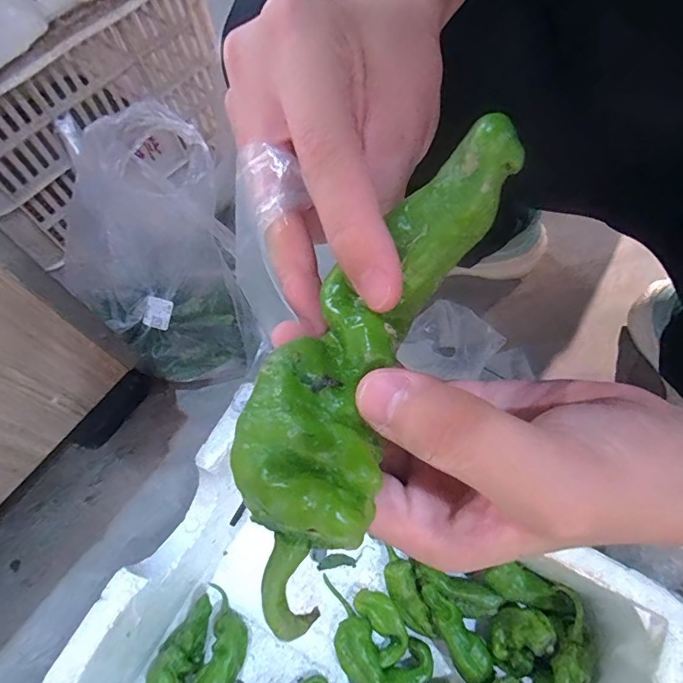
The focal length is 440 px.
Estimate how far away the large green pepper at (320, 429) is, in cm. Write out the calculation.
Endpoints: (498, 112), (277, 638)
Physical size ~ 15.7 cm
Size in pixels = sqrt((498 - 277)**2 + (638 - 112)**2) = 571 px
Depth = focal length * physical size / size in pixels = 440 * 15.7 / 571 = 12.1 cm
